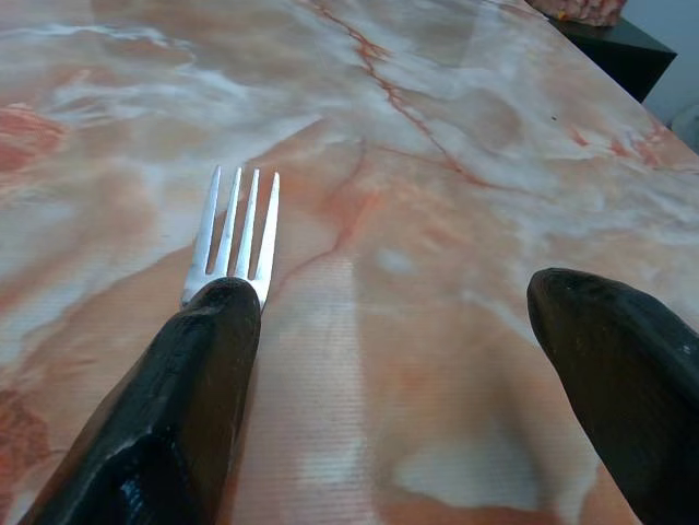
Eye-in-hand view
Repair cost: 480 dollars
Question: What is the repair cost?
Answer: The repair cost is 480 dollars.

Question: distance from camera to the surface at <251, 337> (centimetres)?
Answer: Approximately 9.4 centimetres.

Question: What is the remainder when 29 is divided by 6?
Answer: The remainder is 5.

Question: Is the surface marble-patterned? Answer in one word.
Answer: Yes

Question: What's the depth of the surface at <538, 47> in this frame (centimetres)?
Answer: Approximately 35.6 centimetres.

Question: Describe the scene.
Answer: Two dark gripper fingers reach over a surface with a pink, orange and white marble pattern. A metal fork lies by the tip of the left finger. A dark piece with something pinkish on top is partly visible in the top right corner.

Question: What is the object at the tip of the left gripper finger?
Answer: It is a metal fork.

